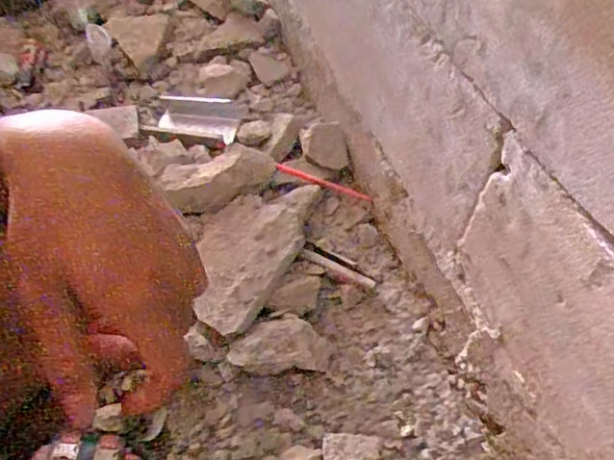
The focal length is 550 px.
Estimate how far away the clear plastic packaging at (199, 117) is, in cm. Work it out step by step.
Edges: (143, 126), (237, 131)
True size ≈ 15.6 cm
Size in pixels = √((237 - 143)² + (131 - 126)²) = 94 px
Distance = focal length × true size / size in pixels = 550 × 15.6 / 94 = 91.3 cm
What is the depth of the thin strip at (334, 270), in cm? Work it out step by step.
Edges: (302, 252), (374, 287)
True size ≈ 11.2 cm
Size in pixels = √((374 - 302)² + (287 - 252)²) = 80 px
Distance = focal length × true size / size in pixels = 550 × 11.2 / 80 = 77.0 cm
